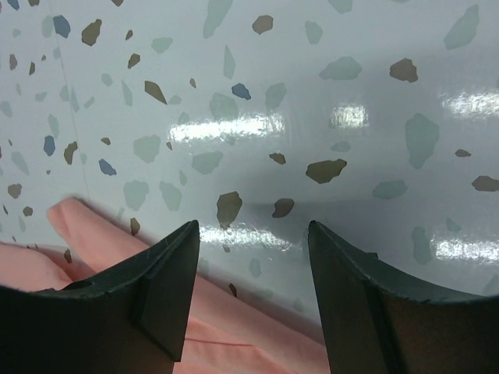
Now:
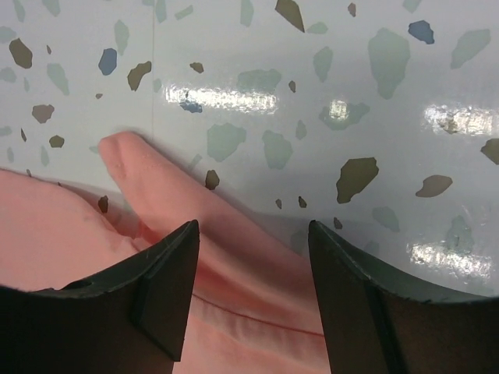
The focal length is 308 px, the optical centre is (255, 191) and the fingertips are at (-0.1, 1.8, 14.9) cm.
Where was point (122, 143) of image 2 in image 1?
[63, 208]
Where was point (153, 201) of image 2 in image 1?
[93, 250]
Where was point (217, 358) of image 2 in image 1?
out of view
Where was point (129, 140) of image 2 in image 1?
[69, 204]
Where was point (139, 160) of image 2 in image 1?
[78, 219]
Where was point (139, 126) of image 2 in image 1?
[78, 192]
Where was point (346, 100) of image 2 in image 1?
[206, 149]
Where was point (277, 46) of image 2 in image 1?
[152, 117]
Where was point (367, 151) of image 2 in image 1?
[230, 187]
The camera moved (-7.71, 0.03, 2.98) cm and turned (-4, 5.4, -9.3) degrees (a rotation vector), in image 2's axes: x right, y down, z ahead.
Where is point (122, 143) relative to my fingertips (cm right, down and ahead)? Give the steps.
Same point in image 1: (63, 208)
Lens distortion: small
Without the rotation = (63, 208) rotated by (4, -5.4, 9.3) degrees = (21, 151)
Parallax in x = 21 − 122 = -101 px
Pixels from centre = 21 − 255 = -234 px
Depth = (focal length × move right − pixels from centre × move ahead) ÷ parallax = (308 × (-7.71) − (-234) × 2.98) ÷ (-101) = (-2374.68 − (-697.32)) ÷ (-101) = -1677.36 ÷ (-101) = 16.6 cm
Right of the camera = (x − centre x) × depth ÷ focal length = (122 − 255) × 16.6 ÷ 308 = -7.2 cm
Down from the camera = (y − centre y) × depth ÷ focal length = (143 − 191) × 16.6 ÷ 308 = -2.6 cm
Offset = (right, down, depth) − fingertips = (-7.2, -2.6, 16.6) − (-0.1, 1.8, 14.9) = (-7.1, -4.4, 1.7) cm
Would the fingertips close on that exact spot? no
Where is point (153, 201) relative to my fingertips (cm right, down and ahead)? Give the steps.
Same point in image 1: (93, 250)
Lens distortion: small
Without the rotation = (93, 250) rotated by (4, -5.4, 9.3) degrees = (49, 200)
Parallax in x = 49 − 153 = -104 px
Pixels from centre = 49 − 255 = -206 px
Depth = (focal length × move right − pixels from centre × move ahead) ÷ parallax = (308 × (-7.71) − (-206) × 2.98) ÷ (-104) = (-2374.68 − (-613.88)) ÷ (-104) = -1760.8 ÷ (-104) = 16.9 cm
Right of the camera = (x − centre x) × depth ÷ focal length = (153 − 255) × 16.9 ÷ 308 = -5.6 cm
Down from the camera = (y − centre y) × depth ÷ focal length = (201 − 191) × 16.9 ÷ 308 = 0.5 cm
Offset = (right, down, depth) − fingertips = (-5.6, 0.5, 16.9) − (-0.1, 1.8, 14.9) = (-5.5, -1.3, 2.0) cm
Would the fingertips close on that exact spot? no
